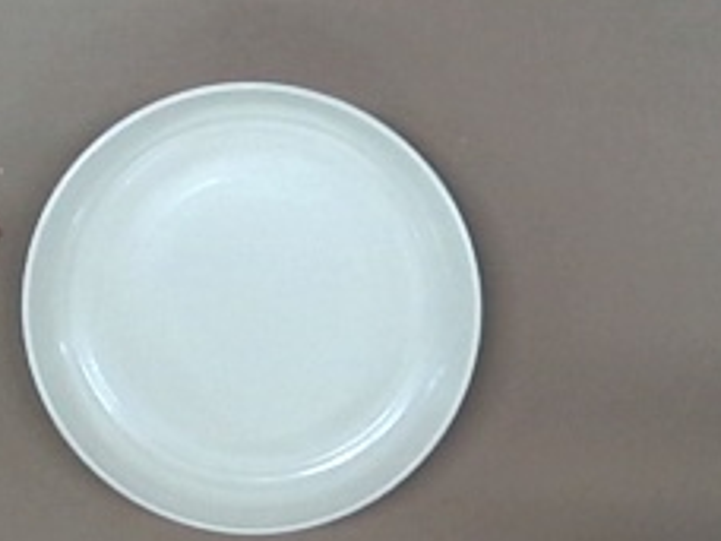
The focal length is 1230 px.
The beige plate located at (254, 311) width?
roughly 20.2cm
